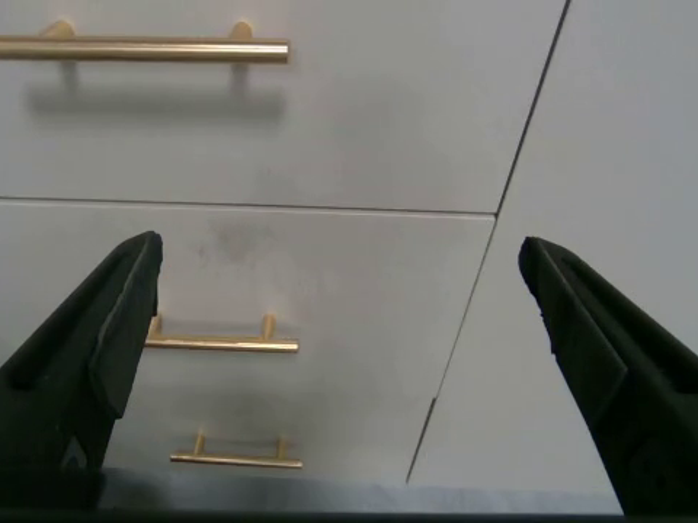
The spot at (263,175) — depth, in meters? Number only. 0.300
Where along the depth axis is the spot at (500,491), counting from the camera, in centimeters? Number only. 70.8
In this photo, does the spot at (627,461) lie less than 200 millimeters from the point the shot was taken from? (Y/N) Y.
